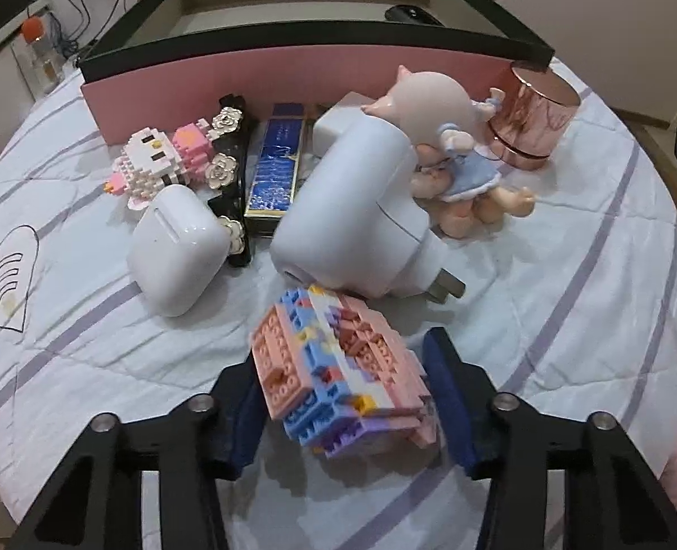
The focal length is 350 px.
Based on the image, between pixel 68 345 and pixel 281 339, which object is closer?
pixel 281 339

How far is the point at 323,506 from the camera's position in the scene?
0.094m

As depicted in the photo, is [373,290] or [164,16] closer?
[373,290]

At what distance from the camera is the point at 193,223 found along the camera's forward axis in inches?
4.48

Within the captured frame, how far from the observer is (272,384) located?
0.086 m

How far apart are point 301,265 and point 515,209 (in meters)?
0.094

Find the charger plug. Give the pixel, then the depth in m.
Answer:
(353, 214), 0.101 m

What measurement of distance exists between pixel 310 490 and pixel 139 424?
0.057m

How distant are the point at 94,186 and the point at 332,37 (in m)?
0.150

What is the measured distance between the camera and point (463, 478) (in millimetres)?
99

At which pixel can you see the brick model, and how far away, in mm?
(341,372), 80 mm

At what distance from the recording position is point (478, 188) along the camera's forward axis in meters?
0.135

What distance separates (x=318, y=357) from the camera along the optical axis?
81 mm

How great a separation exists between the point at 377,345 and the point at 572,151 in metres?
0.202

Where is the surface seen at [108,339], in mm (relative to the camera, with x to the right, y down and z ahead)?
(-92, 28, 115)

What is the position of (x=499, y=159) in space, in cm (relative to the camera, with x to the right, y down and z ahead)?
(9.3, -6.6, 17.8)

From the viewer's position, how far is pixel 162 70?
0.460 ft

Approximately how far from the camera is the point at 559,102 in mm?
135
